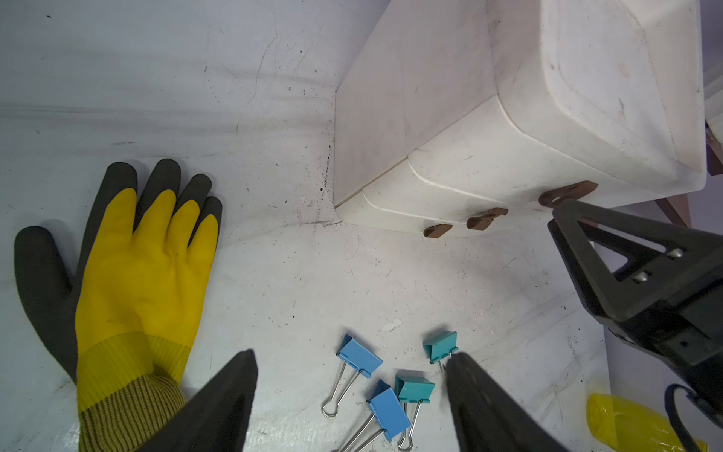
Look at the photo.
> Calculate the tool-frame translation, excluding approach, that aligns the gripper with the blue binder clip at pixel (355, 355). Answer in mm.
The in-plane displacement from the gripper axis to the blue binder clip at pixel (355, 355) amounts to 1 millimetre left and 177 millimetres down.
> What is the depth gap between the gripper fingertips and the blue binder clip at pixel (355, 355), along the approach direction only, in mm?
The approach-axis offset between the TCP and the blue binder clip at pixel (355, 355) is 138 millimetres.
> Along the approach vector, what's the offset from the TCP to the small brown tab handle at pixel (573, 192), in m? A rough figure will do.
Only counting the approach direction, the small brown tab handle at pixel (573, 192) is forward of the fingertip plane by 0.14 metres.
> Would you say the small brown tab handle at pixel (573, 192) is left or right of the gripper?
To line up with the small brown tab handle at pixel (573, 192), the gripper must shift right.
